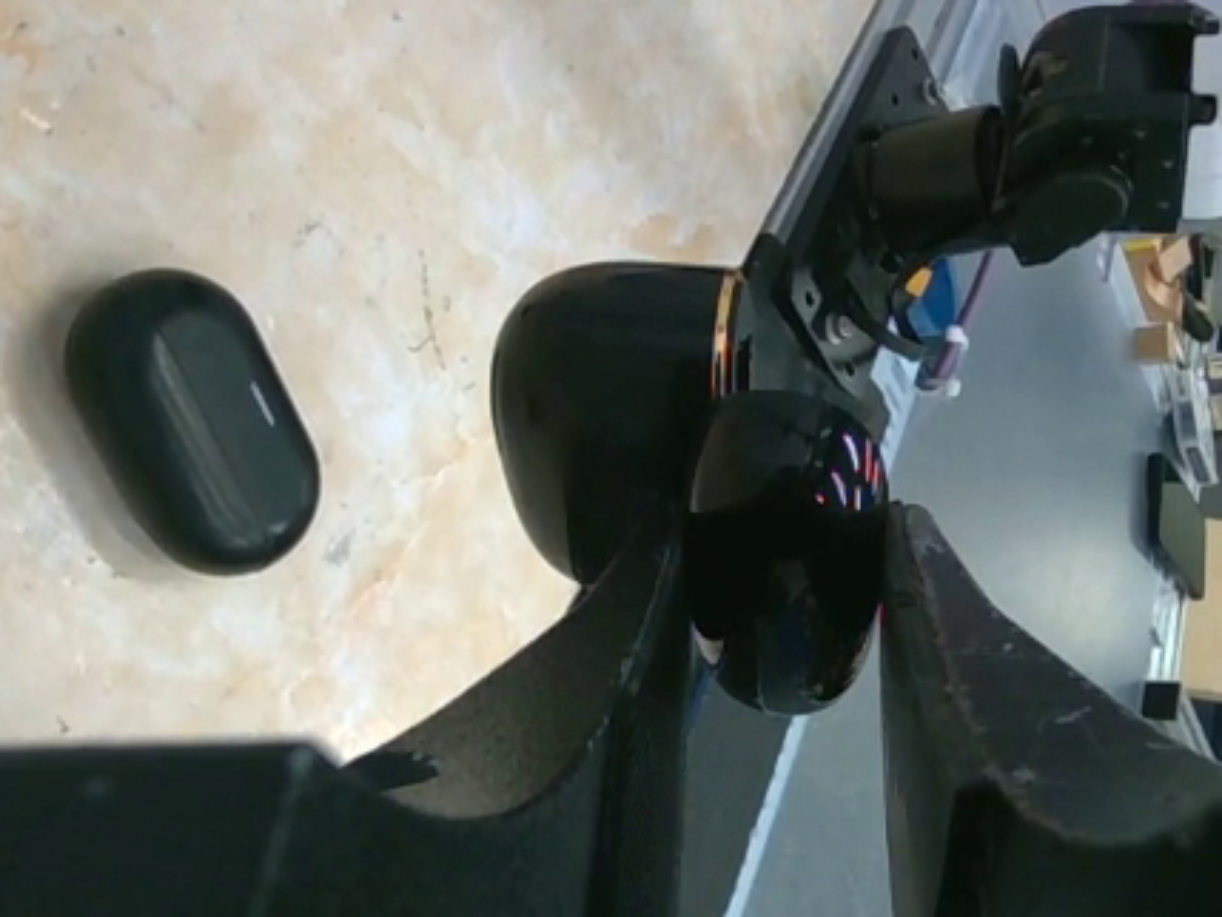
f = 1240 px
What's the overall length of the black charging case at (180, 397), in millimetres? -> 65
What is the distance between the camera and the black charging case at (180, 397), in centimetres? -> 24.4
